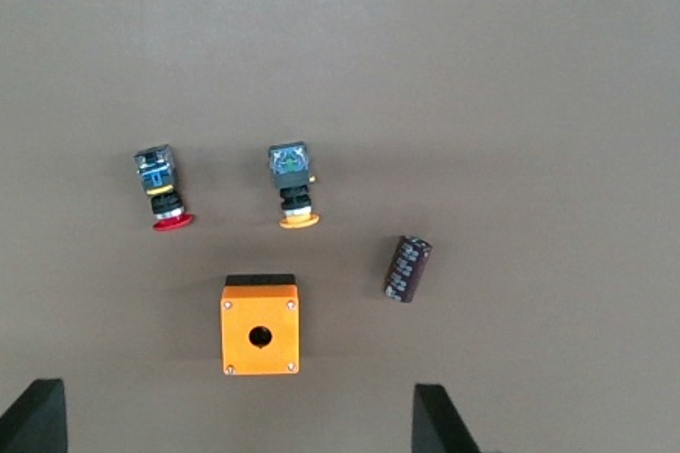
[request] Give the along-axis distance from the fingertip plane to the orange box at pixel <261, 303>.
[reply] Around 14.8 in forward.
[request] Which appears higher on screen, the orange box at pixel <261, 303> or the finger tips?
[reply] The orange box at pixel <261, 303> is higher in the image.
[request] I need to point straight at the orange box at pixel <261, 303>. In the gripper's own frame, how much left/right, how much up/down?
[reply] Shift 0.3 in left and 3.8 in down.
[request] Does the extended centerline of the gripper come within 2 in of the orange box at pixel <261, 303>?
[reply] no
